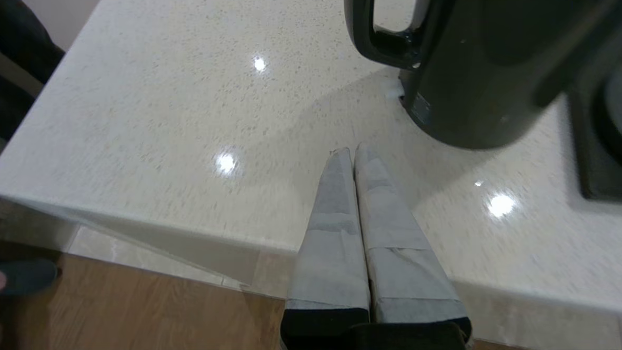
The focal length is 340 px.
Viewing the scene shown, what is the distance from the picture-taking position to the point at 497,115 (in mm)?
277

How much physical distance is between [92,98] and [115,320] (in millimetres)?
1129

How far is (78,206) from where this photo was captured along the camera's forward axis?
341 mm

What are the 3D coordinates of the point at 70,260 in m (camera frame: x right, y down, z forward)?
(-0.929, 0.332, 1.342)

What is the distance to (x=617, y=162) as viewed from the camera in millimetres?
298

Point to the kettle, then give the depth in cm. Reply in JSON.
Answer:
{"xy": [472, 73], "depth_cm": 25.1}

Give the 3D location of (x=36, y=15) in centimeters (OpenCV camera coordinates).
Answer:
(-98.8, -57.4, 126.6)

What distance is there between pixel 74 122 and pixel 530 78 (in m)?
0.441

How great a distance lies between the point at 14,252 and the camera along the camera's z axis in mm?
1388

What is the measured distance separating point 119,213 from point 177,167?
68 mm

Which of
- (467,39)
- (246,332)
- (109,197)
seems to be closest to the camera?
(467,39)

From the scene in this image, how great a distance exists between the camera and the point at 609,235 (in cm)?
28.0

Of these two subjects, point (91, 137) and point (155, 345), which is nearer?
point (91, 137)

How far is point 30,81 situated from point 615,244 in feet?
5.441

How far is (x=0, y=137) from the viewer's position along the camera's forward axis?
1178mm

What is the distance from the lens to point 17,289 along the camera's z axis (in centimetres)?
118.8

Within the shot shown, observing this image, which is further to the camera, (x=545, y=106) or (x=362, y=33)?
(x=545, y=106)

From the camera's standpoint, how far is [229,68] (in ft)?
1.288
